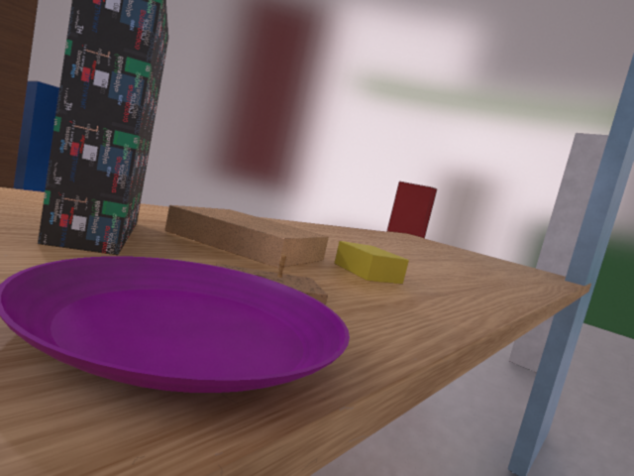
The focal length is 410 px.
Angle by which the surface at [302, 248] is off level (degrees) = 90
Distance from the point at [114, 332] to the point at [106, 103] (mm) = 233
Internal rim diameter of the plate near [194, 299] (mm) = 185
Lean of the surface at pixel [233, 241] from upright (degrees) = 0
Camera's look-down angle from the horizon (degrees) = 7
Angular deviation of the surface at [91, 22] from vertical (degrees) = 0
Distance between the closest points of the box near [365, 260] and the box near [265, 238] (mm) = 17
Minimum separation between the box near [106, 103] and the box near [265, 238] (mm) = 37
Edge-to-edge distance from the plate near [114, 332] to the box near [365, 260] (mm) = 224
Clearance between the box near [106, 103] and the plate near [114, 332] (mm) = 86
